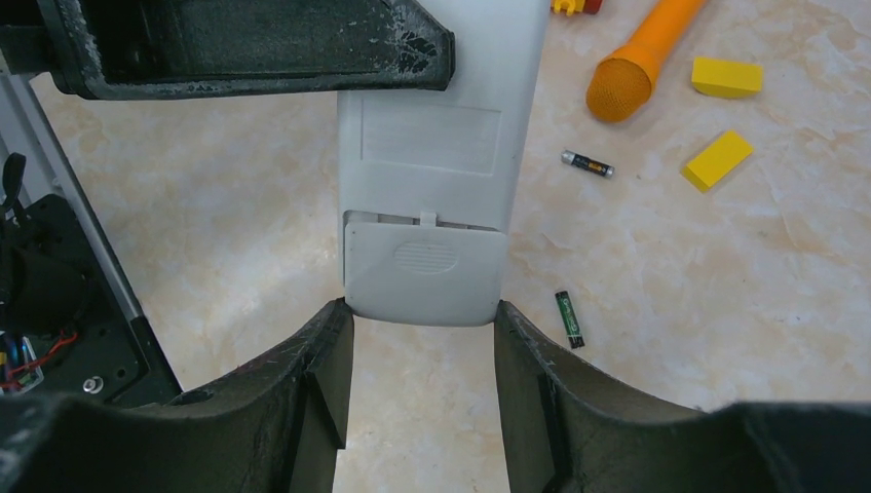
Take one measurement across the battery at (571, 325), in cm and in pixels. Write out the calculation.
Actual size ≈ 4.2 cm
Endpoints: (560, 291), (578, 347)
Apparent size = √((578 − 560)² + (347 − 291)²) = 59 px
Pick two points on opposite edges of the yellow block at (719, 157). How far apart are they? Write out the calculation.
Actual size ≈ 5.4 cm
Endpoints: (691, 182), (743, 138)
Apparent size = √((743 − 691)² + (182 − 138)²) = 68 px
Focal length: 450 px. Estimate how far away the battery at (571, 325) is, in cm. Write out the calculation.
Distance = focal length × actual size / apparent size = 450 × 4.2 / 59 = 32.0 cm
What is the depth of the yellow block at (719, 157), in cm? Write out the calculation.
Distance = focal length × actual size / apparent size = 450 × 5.4 / 68 = 35.7 cm
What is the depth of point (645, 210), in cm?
35.3
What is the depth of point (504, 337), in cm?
12.0
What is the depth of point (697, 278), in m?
0.335
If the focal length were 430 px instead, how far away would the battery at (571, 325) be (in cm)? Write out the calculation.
Distance = focal length × actual size / apparent size = 430 × 4.2 / 59 = 30.6 cm
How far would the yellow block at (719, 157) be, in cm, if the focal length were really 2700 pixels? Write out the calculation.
Distance = focal length × actual size / apparent size = 2700 × 5.4 / 68 = 214.4 cm
